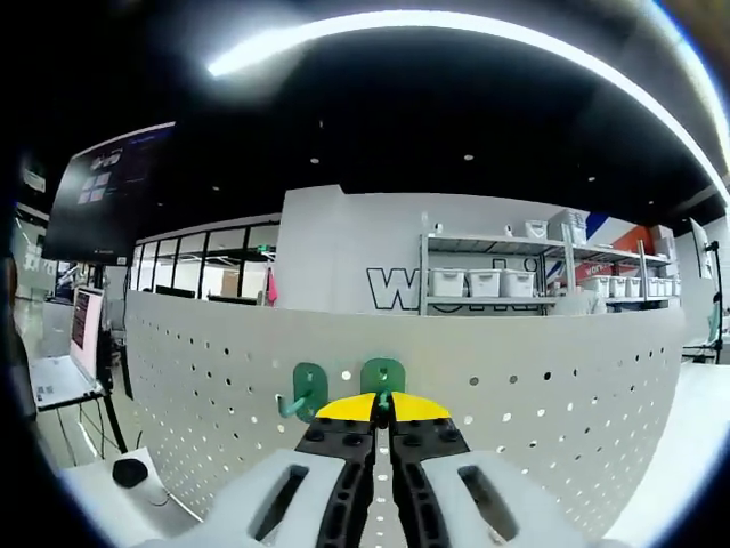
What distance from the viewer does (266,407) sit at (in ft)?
0.476

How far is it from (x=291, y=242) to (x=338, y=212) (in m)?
0.660

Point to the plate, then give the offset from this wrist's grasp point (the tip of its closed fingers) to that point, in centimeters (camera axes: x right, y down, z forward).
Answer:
(548, 400), offset (9.8, 2.2, -1.4)

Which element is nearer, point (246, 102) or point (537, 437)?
point (537, 437)

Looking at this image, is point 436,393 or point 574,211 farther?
point 574,211

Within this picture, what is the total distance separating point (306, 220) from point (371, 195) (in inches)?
33.25

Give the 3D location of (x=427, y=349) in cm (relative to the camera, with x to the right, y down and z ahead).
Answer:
(2.8, 4.0, 13.3)

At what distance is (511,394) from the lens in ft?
0.392

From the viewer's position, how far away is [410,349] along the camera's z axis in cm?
13.4

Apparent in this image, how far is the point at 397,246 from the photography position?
2.669m

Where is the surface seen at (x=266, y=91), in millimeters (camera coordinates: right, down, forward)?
(-1013, -1696, 1490)

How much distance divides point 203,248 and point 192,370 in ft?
15.454

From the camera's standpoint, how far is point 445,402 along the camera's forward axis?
0.415 feet

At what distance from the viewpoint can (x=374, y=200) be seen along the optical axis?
9.153 feet

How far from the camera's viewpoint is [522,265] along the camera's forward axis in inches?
100.10

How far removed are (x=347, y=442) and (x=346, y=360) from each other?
0.078m

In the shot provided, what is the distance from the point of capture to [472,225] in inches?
101.35

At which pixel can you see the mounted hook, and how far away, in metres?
(306, 385), 0.141 metres
